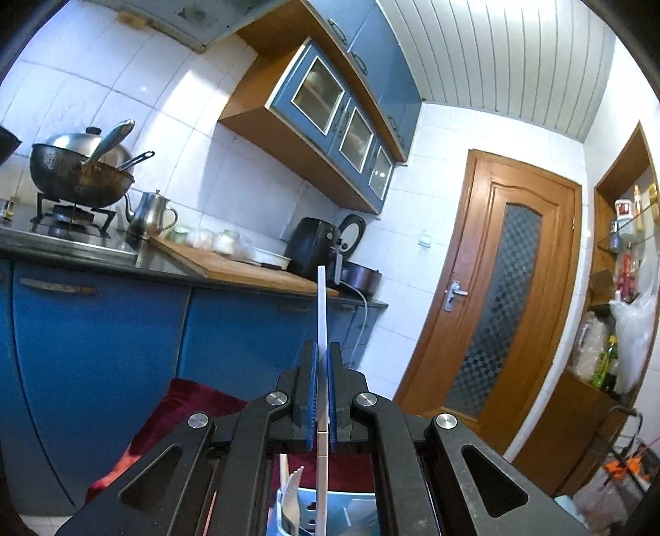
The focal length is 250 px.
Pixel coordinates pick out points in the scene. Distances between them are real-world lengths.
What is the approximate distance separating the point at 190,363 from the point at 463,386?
1402 mm

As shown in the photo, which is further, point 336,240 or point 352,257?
point 352,257

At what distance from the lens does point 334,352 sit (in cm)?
11.1

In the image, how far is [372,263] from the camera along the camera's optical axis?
162.0 cm

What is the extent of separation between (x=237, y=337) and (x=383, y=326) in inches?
43.19

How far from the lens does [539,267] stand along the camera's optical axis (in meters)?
1.086

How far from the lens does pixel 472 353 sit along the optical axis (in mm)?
1238

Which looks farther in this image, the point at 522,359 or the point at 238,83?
the point at 522,359

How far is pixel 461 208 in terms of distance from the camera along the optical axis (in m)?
1.350

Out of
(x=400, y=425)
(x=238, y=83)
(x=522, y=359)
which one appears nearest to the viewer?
(x=400, y=425)

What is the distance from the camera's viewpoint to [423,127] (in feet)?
4.968

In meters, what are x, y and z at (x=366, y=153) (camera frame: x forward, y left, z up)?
(1.229, -0.223, 0.686)

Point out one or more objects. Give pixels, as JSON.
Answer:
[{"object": "kitchen tabletop", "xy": [256, 272]}, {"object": "white chopstick", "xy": [321, 313]}]

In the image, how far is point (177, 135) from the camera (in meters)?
0.717

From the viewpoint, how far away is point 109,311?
0.324m

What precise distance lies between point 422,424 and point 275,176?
4.243 feet

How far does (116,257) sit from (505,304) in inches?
64.20

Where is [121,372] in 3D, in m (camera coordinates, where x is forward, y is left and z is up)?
(0.359, 0.398, -0.177)
